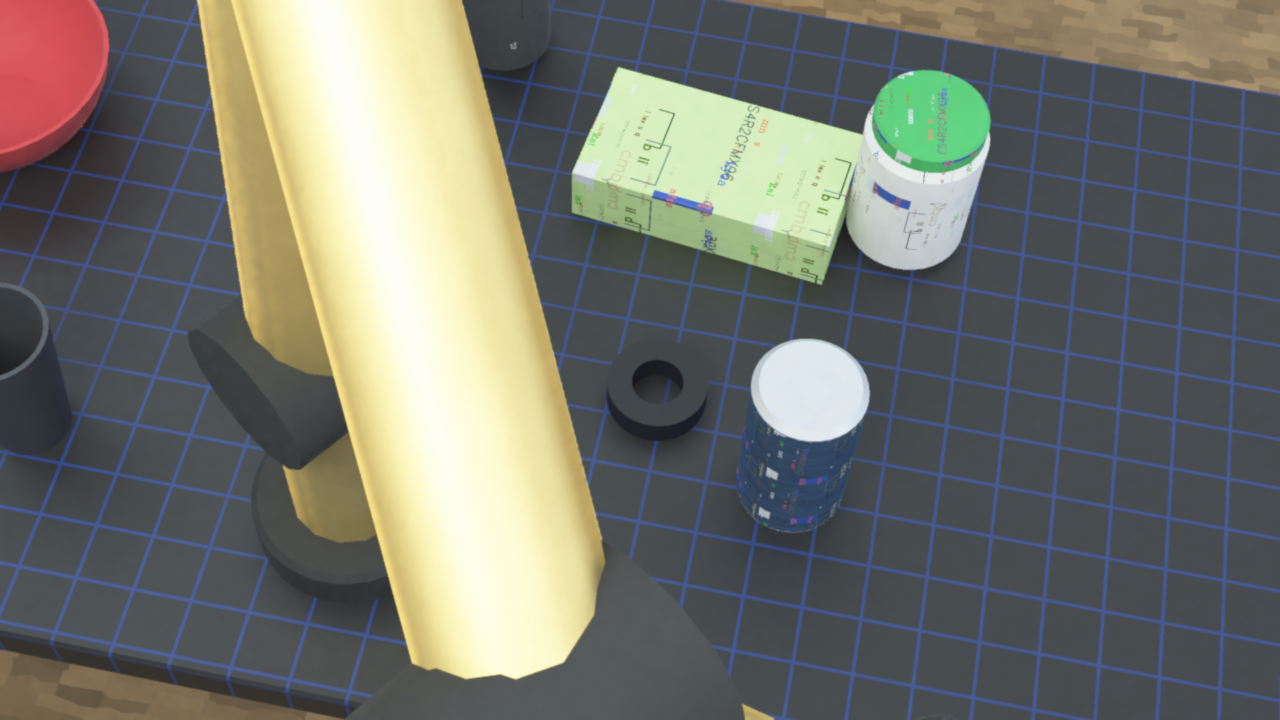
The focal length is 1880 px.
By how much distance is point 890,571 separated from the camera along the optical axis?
3.674 feet

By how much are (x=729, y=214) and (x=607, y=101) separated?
11.9 centimetres

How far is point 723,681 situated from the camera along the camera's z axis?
585 mm

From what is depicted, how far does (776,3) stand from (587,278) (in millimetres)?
1061

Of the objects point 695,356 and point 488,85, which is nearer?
point 695,356

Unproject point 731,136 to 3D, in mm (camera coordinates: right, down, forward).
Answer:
(60, -146, 1228)

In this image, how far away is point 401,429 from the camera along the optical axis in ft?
1.84

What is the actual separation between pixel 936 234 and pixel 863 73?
17.5cm

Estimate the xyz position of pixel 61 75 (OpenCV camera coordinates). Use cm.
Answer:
(-39.5, -19.4, 128.4)

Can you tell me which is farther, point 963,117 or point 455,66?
point 963,117

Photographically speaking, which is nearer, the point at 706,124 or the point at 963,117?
the point at 963,117

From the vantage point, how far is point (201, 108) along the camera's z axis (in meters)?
1.28

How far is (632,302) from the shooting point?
121.3 cm

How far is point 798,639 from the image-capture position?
1.09m

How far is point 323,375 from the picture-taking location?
3.004 ft

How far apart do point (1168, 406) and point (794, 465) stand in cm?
28.0

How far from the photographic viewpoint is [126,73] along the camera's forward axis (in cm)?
129.7
